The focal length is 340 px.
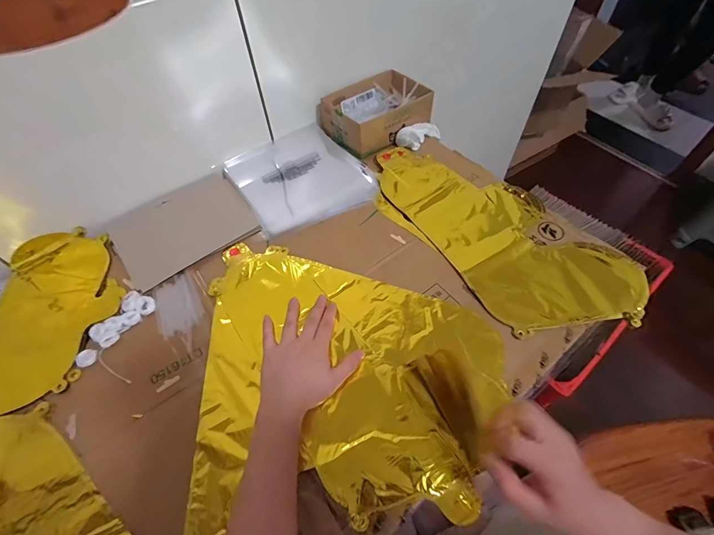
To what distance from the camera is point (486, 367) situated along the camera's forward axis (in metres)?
0.417

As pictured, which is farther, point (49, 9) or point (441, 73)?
point (441, 73)

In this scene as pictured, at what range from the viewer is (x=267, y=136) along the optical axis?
0.656 m

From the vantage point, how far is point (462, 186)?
0.591 m

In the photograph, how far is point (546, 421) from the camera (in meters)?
0.303

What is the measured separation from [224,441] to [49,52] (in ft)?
1.639

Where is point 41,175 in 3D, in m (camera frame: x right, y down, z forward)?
(-0.450, -0.131, 0.493)

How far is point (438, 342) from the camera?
43.2 cm

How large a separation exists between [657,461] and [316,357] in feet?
2.563

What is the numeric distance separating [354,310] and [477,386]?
17.6cm

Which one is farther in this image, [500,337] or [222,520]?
[500,337]

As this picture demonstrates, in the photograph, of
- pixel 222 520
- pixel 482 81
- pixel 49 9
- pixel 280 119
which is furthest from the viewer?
pixel 482 81

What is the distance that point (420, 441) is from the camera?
0.369 m

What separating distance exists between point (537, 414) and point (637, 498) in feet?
2.135

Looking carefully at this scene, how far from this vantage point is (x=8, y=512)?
34.0 centimetres

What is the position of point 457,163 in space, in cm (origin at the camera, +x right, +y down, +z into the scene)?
(18.4, -19.0, 63.1)

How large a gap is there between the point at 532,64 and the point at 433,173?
32.37 inches

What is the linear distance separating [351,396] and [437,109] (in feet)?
4.433

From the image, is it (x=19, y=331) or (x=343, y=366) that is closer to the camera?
(x=343, y=366)

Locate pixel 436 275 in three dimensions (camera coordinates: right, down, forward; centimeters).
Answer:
(11.4, 1.2, 49.1)

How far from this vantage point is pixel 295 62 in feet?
1.995

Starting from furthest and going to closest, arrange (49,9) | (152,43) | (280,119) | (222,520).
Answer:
(280,119)
(152,43)
(49,9)
(222,520)

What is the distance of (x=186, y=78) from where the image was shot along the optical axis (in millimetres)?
514
